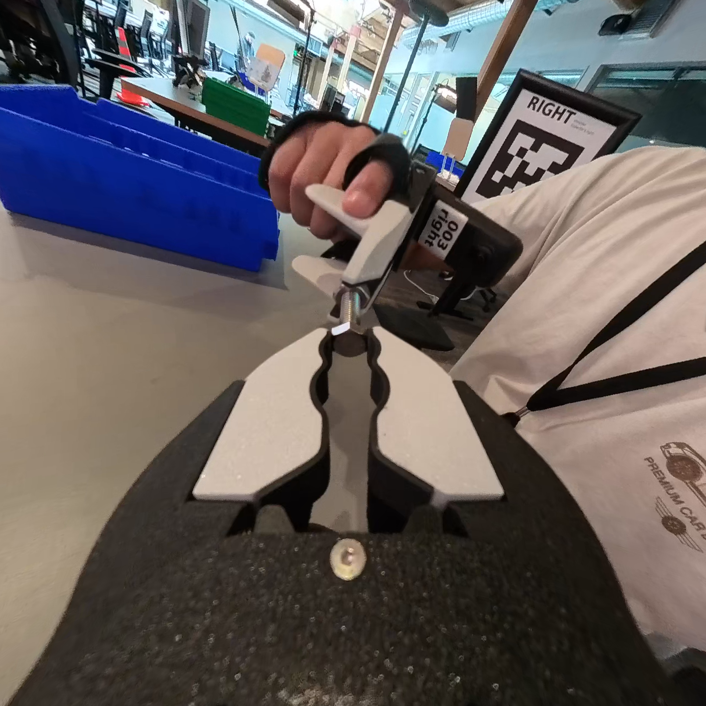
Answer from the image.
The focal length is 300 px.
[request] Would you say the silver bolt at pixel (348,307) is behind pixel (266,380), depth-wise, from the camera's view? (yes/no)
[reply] Yes.
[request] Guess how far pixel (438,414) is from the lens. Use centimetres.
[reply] 8.2 cm.
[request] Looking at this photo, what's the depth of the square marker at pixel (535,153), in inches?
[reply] 25.0 in.
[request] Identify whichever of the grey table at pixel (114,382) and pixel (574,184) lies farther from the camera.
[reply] Pixel (574,184).
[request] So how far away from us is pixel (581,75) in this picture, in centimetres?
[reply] 355.0 cm.
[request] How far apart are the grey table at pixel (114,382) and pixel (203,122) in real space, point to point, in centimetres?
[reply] 169.3 cm.
